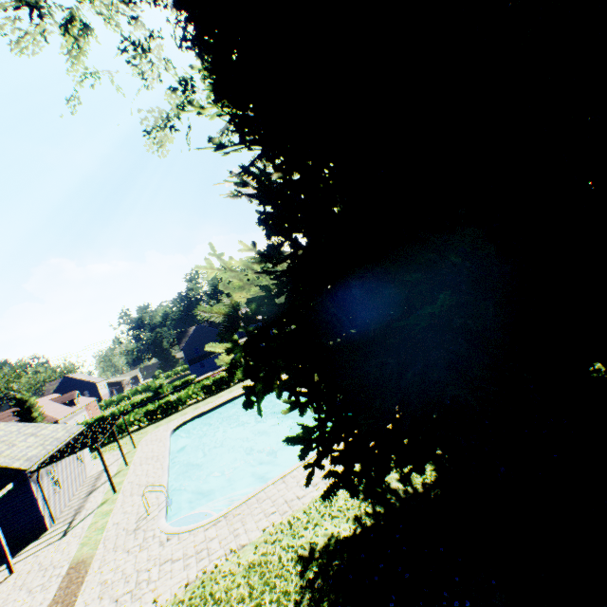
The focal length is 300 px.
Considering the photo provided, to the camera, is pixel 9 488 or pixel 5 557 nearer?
pixel 5 557

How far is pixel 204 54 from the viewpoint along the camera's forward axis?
7.27 m

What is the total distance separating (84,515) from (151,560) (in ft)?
29.6

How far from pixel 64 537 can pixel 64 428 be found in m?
11.6

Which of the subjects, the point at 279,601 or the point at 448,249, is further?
the point at 279,601

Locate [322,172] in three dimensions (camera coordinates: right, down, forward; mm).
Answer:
(468, -3165, 7312)

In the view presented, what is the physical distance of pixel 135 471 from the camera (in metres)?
19.9

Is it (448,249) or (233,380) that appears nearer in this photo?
(448,249)

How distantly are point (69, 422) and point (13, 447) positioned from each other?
4168 cm

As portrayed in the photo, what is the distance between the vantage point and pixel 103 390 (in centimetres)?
7925

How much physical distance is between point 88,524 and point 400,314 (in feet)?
60.1

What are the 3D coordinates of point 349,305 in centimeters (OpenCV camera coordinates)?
(106, 5, 699)

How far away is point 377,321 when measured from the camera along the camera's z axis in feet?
19.5

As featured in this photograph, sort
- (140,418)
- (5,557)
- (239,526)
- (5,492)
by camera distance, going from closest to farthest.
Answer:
(239,526) → (5,557) → (5,492) → (140,418)

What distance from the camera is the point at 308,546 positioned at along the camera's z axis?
8.22 m

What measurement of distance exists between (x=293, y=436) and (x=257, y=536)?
20.5 feet

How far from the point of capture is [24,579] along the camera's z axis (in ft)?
39.7

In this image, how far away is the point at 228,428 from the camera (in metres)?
30.4

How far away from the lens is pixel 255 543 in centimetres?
910

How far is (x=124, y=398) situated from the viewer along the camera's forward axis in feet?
244

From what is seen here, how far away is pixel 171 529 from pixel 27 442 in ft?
46.8

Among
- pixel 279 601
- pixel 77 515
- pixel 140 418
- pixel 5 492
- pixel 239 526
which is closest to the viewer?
pixel 279 601

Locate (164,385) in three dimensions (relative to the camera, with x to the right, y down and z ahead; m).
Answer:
(-23.72, 14.01, 51.81)
